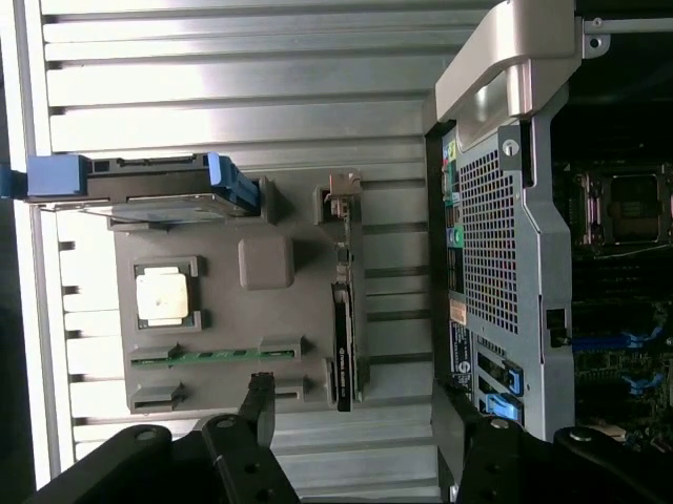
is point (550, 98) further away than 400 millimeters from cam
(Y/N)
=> N.
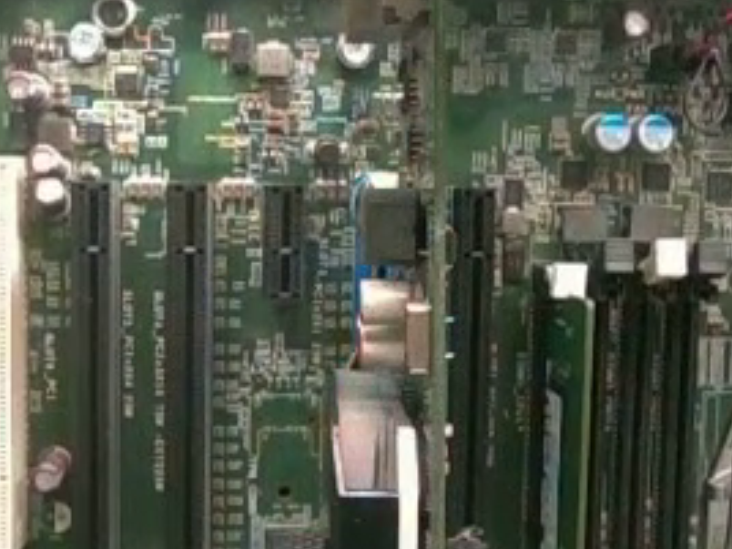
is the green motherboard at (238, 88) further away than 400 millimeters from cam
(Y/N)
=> N.
